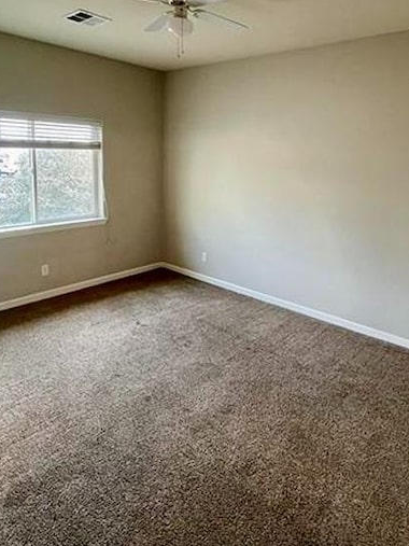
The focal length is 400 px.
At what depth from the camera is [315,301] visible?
13.2 ft

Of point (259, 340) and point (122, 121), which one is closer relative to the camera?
point (259, 340)

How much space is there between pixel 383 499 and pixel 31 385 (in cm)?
222

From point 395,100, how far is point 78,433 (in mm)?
3281

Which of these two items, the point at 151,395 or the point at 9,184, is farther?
the point at 9,184

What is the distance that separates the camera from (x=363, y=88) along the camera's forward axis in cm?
321

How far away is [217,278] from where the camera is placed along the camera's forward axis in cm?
494

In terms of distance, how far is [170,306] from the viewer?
4.30 meters

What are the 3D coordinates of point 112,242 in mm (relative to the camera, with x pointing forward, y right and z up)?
(4957, -1107, 399)

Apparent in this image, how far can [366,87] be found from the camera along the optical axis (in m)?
3.19

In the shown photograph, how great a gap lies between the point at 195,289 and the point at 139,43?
8.86 feet

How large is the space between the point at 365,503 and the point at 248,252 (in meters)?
2.82

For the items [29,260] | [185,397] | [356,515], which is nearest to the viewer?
[356,515]

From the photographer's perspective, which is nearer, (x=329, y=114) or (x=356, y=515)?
(x=356, y=515)

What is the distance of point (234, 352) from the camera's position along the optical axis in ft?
11.0

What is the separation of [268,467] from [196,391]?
2.52 feet

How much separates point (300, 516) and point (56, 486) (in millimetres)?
1144

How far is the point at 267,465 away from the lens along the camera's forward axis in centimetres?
225

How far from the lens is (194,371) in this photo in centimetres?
311

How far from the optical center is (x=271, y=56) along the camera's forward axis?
3747 mm

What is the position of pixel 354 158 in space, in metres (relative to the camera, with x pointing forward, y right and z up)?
(3.41, 1.35, 1.03)

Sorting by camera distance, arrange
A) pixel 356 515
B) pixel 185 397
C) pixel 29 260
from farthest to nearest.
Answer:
1. pixel 29 260
2. pixel 185 397
3. pixel 356 515

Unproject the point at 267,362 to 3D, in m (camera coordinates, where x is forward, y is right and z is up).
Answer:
(3.23, 0.49, -0.66)
